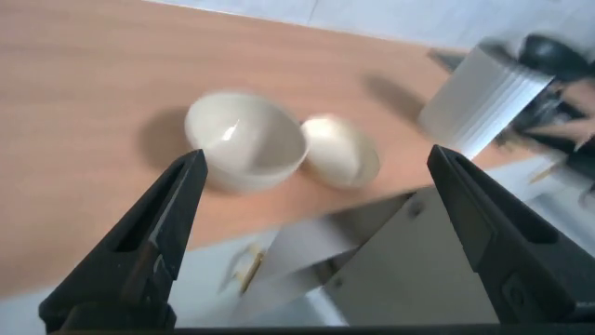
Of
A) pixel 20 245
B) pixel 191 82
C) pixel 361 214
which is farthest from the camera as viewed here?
pixel 361 214

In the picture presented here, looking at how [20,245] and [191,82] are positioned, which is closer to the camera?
[20,245]

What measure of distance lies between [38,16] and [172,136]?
30.0 cm

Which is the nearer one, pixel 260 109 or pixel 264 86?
pixel 260 109

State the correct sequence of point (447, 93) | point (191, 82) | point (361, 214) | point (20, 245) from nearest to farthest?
point (20, 245)
point (191, 82)
point (447, 93)
point (361, 214)

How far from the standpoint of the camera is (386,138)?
1.774ft

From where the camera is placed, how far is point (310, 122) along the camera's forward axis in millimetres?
458

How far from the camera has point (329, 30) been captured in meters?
0.890

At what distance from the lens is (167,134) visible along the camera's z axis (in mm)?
348

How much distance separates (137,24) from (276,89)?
26.6 centimetres

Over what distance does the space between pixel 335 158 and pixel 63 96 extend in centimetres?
34.0

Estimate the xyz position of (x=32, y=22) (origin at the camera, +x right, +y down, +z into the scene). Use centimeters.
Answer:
(-36.4, -20.6, 41.0)

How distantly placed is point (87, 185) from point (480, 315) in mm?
709

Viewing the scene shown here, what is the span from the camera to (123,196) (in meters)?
0.271

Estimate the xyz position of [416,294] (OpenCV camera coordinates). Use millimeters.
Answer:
(285, 289, 706)

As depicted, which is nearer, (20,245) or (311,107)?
(20,245)

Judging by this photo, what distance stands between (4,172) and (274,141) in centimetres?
25.6

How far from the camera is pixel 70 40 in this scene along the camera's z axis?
411 mm

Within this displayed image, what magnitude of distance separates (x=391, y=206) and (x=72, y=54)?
65.0cm

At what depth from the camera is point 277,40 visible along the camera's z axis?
2.296ft

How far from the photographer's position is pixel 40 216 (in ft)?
0.765

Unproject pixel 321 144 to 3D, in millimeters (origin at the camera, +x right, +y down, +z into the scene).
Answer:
(37, -41, 448)

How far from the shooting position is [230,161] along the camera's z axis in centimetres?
35.5
